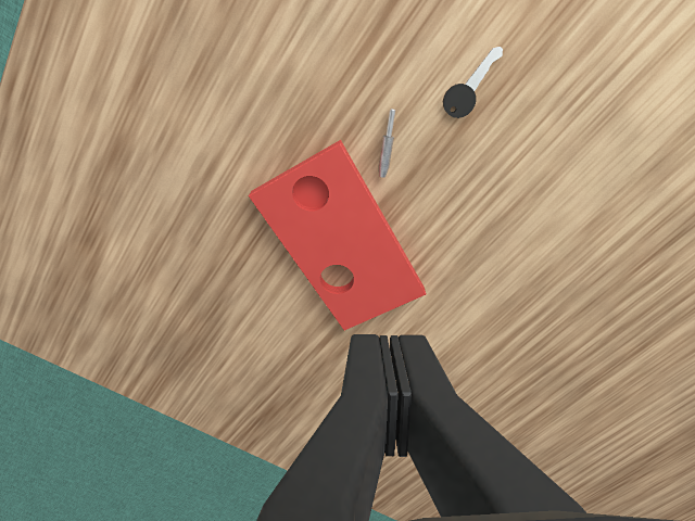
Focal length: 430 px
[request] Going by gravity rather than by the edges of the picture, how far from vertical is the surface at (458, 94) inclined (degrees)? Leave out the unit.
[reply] 90
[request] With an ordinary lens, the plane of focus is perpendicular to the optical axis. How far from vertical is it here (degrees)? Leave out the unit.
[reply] 61
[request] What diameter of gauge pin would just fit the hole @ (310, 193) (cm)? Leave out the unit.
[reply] 2.6
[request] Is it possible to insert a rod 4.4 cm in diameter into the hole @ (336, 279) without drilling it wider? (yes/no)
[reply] no
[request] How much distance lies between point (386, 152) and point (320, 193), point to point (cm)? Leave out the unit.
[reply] 5.5
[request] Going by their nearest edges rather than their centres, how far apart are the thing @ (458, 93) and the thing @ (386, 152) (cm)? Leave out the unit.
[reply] 3.1
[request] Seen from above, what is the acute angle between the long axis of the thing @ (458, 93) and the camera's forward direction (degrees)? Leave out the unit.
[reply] 23
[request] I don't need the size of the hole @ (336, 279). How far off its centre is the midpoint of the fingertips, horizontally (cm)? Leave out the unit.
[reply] 10.7
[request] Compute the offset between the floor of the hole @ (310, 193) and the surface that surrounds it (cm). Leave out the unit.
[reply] 0.7
